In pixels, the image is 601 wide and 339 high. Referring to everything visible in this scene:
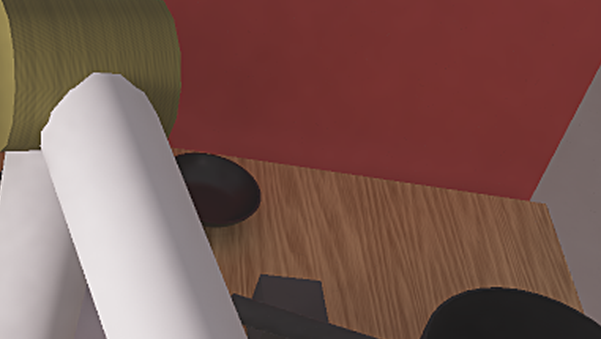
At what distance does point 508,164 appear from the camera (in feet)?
4.852

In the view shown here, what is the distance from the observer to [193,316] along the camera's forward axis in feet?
1.683

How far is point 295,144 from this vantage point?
1.431 meters

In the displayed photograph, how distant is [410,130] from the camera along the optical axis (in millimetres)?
1433

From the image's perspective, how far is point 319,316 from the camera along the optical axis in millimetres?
1126

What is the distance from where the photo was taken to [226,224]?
123.8cm
